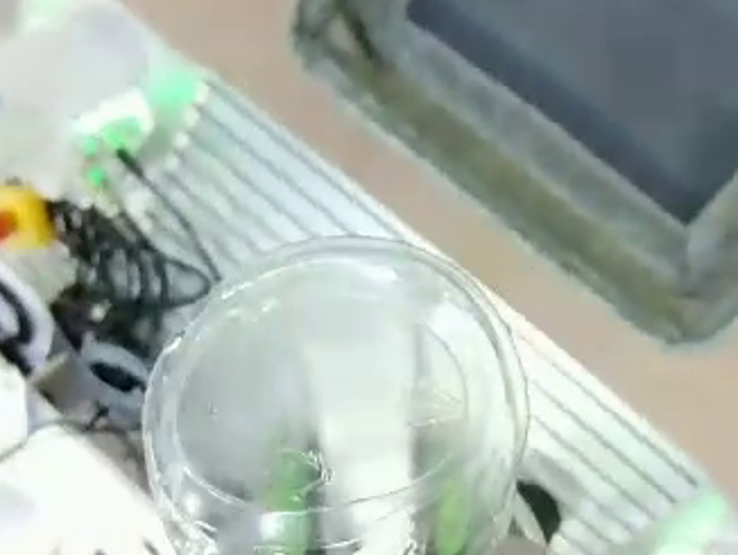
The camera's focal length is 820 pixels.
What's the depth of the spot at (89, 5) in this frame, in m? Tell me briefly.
The range from the camera to the spot at (89, 5) is 0.761 meters.
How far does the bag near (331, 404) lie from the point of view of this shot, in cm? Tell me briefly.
The range from the camera to the bag near (331, 404) is 10.4 centimeters.
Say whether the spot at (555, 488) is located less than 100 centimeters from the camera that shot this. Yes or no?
yes
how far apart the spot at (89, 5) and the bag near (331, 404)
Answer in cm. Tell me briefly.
A string stretched from the spot at (89, 5) to the bag near (331, 404) would measure 76.6 centimeters.
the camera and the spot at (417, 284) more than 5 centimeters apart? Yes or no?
yes
